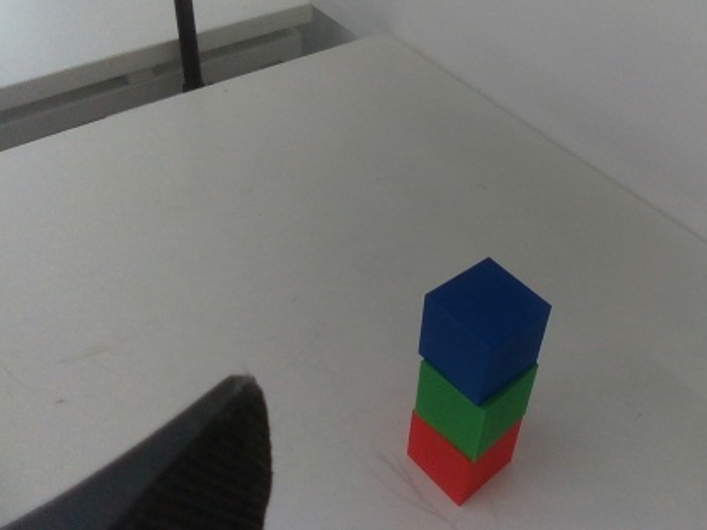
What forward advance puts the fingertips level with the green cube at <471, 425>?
275 millimeters
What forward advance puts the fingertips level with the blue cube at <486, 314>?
266 millimeters
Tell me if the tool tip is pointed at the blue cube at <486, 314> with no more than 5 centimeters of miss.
nope
